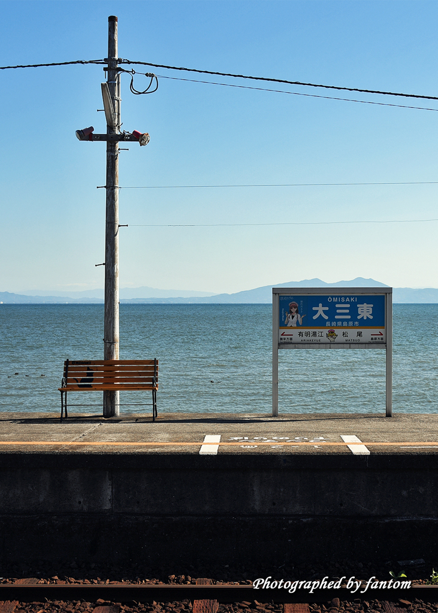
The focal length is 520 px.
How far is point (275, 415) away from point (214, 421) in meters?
1.29

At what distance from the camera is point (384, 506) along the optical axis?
6.13 metres

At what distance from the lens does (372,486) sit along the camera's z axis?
6152 millimetres

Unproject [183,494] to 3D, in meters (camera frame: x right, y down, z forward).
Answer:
(-0.43, 2.25, 6.16)

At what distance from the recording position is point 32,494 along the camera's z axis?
616 centimetres

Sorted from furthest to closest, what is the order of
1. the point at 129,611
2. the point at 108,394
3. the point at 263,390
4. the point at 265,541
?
the point at 263,390, the point at 108,394, the point at 265,541, the point at 129,611

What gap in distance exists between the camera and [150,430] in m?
7.87

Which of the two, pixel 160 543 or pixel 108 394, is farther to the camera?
pixel 108 394

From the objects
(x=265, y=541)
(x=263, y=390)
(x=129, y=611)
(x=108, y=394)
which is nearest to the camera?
(x=129, y=611)

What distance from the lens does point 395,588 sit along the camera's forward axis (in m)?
5.34

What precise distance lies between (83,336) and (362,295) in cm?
5168

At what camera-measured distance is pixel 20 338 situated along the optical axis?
54906 millimetres

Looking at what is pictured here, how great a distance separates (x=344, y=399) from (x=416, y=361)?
1462 centimetres

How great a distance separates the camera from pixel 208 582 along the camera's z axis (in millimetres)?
5609

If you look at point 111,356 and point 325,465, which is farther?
point 111,356

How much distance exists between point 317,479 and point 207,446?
4.67ft

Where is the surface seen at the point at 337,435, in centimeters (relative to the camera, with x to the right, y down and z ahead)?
(169, 185, 740)

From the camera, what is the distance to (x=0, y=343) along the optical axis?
4803 centimetres

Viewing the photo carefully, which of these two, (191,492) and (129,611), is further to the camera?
(191,492)

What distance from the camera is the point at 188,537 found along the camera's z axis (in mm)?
6113

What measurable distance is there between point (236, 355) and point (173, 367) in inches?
343

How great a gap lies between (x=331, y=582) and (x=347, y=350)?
124ft

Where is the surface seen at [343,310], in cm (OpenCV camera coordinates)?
(227, 8, 939)
